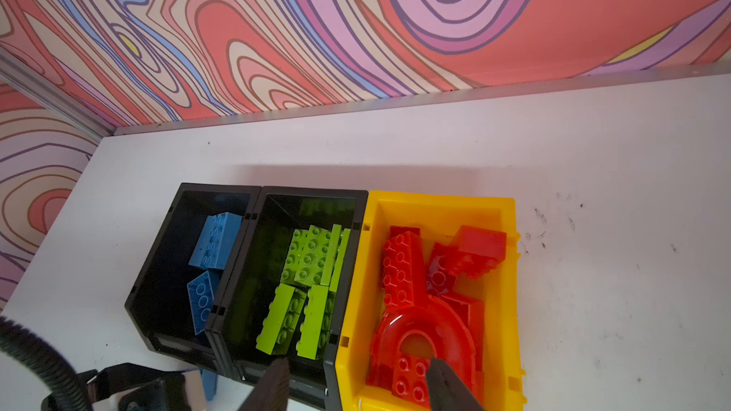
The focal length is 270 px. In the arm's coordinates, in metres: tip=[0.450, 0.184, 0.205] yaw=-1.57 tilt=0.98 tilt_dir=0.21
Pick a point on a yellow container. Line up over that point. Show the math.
Yellow container: pixel (374, 407)
Going straight down, the gripper lands at: (406, 373)
Error right in the picture ≈ -0.027 m
Error up in the picture ≈ -0.022 m
Picture right, in the arm's axes = (cos(yaw), sin(yaw)) = (cos(-1.57), sin(-1.57)) = (0.001, -1.000)
Picture up, in the arm's axes = (-sin(yaw), cos(yaw)) = (1.000, 0.001)
Move = error right * picture right + error up * picture up = -0.027 * (0.001, -1.000) + (-0.022) * (1.000, 0.001) = (-0.022, 0.027) m
New position = tip + move = (0.450, 0.184) + (-0.022, 0.027) = (0.428, 0.211) m
Length of the move = sqrt((-0.022)^2 + 0.027^2) = 0.035 m
Lined up before the move (within 0.02 m)? 0.035 >= 0.02, so no
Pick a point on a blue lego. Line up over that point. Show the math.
Blue lego: pixel (221, 225)
Going straight down, the gripper lands at: (406, 373)
Error right in the picture ≈ -0.212 m
Error up in the picture ≈ 0.151 m
Picture right, in the arm's axes = (cos(yaw), sin(yaw)) = (cos(-1.57), sin(-1.57)) = (0.001, -1.000)
Picture up, in the arm's axes = (-sin(yaw), cos(yaw)) = (1.000, 0.001)
Move = error right * picture right + error up * picture up = -0.212 * (0.001, -1.000) + 0.151 * (1.000, 0.001) = (0.151, 0.212) m
New position = tip + move = (0.450, 0.184) + (0.151, 0.212) = (0.601, 0.396) m
Length of the move = sqrt(0.151^2 + 0.212^2) = 0.260 m
Lined up before the move (within 0.02 m)? 0.260 >= 0.02, so no
